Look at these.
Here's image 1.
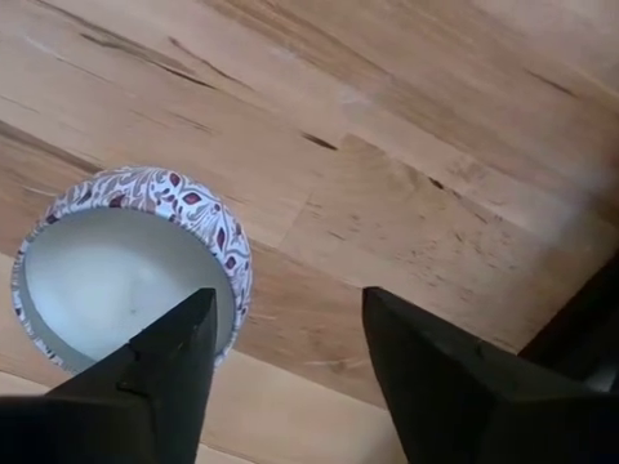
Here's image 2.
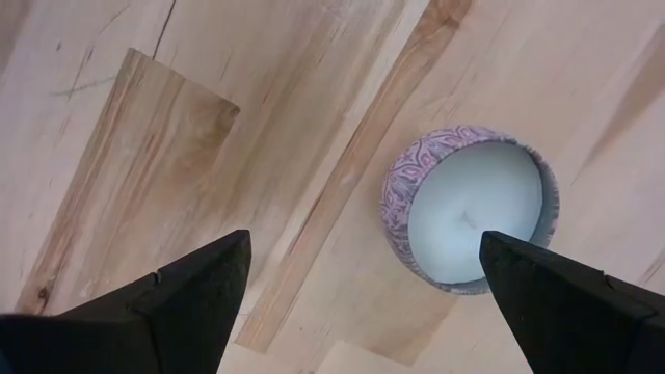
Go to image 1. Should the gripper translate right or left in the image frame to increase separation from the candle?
right
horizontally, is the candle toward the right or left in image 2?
right
